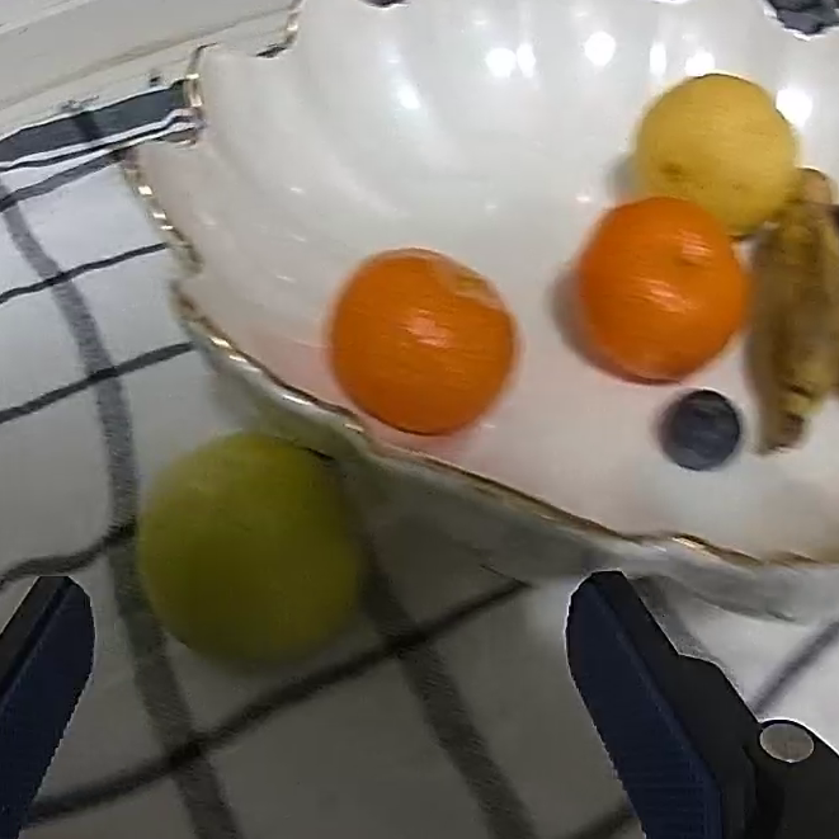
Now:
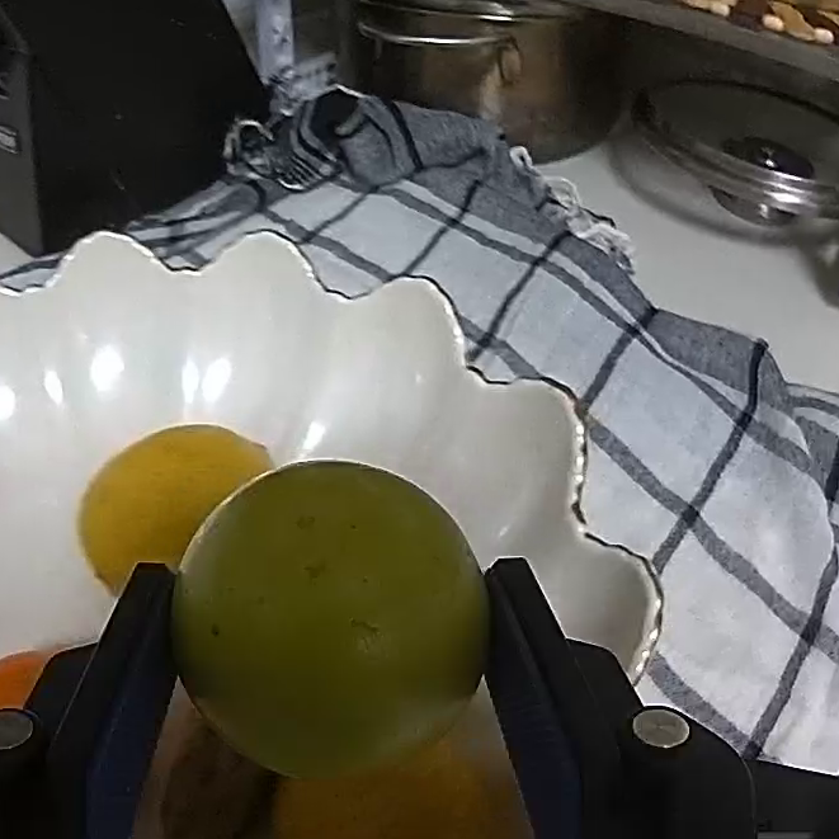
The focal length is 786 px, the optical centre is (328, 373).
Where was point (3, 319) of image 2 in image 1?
[500, 5]
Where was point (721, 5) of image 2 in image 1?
out of view
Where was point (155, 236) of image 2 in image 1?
hidden
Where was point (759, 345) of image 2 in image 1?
out of view
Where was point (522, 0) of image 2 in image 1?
out of view
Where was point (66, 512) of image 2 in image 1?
[561, 171]
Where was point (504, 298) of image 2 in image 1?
out of view
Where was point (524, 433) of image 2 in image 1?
out of view
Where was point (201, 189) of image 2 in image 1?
out of view
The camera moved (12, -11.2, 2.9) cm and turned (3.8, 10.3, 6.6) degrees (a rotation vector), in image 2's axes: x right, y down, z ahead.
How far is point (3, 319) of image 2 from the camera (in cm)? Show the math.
Same point in image 1: (500, 5)
Lens distortion: too large to triangulate
Depth ≈ 27.3 cm
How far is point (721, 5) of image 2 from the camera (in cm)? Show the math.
Same point in image 1: out of view, so can't triangulate
Depth ≈ 30.1 cm
